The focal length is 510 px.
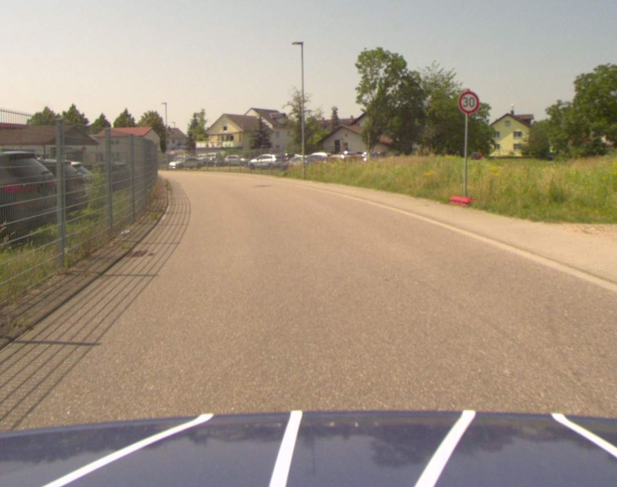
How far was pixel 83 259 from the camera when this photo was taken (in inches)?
308

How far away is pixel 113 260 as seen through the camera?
833 centimetres

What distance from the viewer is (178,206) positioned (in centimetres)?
1679

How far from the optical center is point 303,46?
2684cm

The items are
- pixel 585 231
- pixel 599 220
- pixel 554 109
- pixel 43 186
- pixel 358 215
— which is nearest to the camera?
pixel 43 186

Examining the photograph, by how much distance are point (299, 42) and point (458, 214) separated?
1744 centimetres

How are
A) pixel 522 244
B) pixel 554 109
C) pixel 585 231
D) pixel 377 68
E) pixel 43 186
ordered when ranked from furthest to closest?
1. pixel 377 68
2. pixel 554 109
3. pixel 585 231
4. pixel 522 244
5. pixel 43 186

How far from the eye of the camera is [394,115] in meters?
73.1

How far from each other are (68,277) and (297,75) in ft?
75.1

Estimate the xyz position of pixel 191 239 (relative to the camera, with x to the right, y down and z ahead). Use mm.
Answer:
(-2417, -104, 10473)

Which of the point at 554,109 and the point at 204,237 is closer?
the point at 204,237

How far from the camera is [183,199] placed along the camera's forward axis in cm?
1921

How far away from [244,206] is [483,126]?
65010 mm

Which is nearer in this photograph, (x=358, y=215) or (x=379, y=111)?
(x=358, y=215)

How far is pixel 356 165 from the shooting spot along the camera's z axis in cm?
2334

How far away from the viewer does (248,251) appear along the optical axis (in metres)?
8.91

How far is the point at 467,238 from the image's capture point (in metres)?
9.41

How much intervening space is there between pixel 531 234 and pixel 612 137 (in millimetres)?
60549

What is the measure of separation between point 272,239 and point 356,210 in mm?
4640

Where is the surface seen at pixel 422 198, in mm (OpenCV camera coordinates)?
(3356, -1357, 15191)

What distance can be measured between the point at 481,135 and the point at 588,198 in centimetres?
6108

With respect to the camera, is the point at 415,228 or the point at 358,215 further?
the point at 358,215

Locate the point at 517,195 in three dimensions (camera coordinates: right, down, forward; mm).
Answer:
(5038, -1195, 12516)
